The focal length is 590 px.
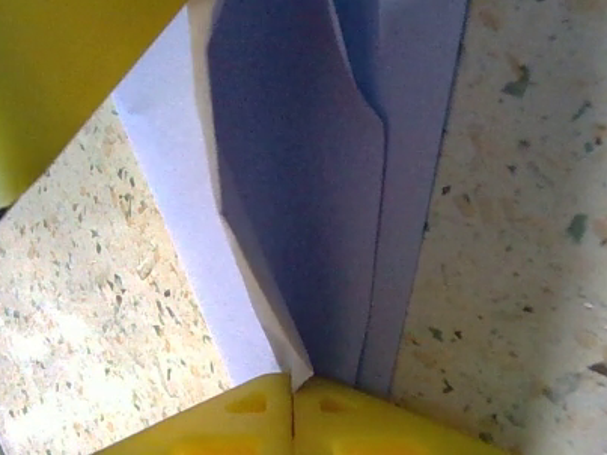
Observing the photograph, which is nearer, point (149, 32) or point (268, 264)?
point (149, 32)

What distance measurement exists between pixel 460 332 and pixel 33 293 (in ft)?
0.43

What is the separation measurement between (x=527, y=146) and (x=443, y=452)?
0.04 m

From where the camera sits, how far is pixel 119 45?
2.12 inches

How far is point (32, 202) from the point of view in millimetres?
157

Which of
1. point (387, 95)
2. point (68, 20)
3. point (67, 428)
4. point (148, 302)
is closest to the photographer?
point (68, 20)

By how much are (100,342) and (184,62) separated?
77mm

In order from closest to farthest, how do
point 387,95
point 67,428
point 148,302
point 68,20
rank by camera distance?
point 68,20 → point 387,95 → point 148,302 → point 67,428

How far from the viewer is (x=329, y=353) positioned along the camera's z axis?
0.09 meters

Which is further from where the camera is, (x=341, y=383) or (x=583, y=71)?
(x=341, y=383)

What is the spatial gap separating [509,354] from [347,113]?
1.44 inches

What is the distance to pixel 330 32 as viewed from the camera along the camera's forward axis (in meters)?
0.08

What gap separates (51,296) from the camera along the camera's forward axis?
0.16m

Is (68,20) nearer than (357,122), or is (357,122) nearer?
(68,20)

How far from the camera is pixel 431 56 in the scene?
7.1 centimetres

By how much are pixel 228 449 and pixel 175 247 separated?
0.05 m

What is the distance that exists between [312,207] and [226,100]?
0.066 ft

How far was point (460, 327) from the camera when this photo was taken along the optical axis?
7.6 centimetres

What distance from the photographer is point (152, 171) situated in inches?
4.52

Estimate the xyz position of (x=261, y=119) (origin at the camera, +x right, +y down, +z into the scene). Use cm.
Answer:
(-0.6, -1.6, 8.6)

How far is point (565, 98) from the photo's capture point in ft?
0.21

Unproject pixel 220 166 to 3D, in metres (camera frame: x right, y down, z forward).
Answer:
(-0.013, -0.010, 0.091)

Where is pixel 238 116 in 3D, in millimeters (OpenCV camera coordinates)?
(-10, -16, 86)
